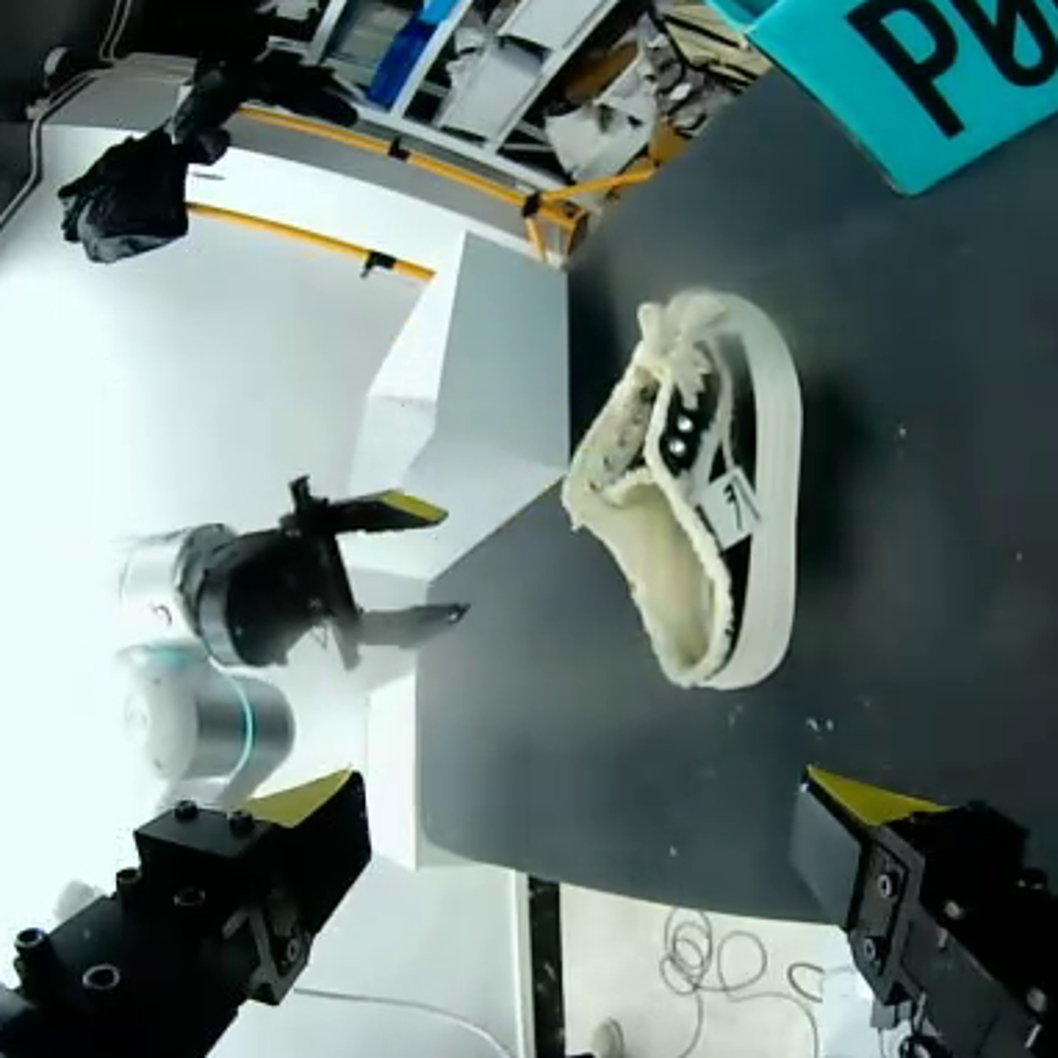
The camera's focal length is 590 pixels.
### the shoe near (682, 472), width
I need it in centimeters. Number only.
13.7

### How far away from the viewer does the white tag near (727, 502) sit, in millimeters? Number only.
301

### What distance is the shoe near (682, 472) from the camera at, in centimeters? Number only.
29.5

